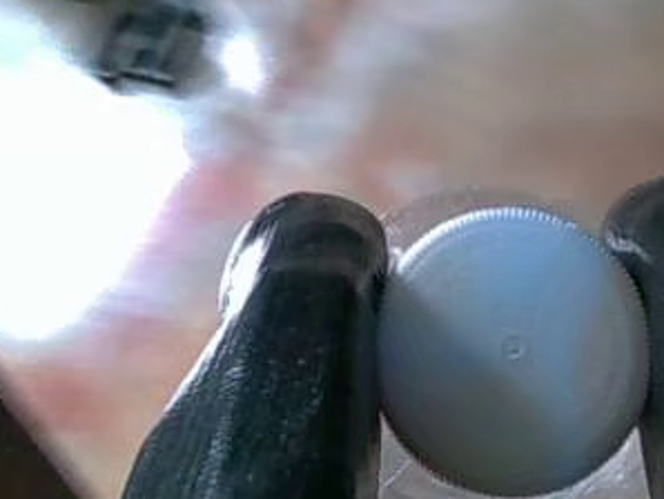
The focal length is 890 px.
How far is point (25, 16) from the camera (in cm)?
43.6
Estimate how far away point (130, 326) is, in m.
0.318
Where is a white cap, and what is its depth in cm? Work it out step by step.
Pixel: (511, 317)
Edges: (513, 208), (513, 495)
Apparent span = 495 - 208 = 287 px
True span ≈ 2.8 cm
Depth = focal length · true span / apparent span = 890 · 2.8 / 287 = 8.7 cm
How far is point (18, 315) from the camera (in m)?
0.337
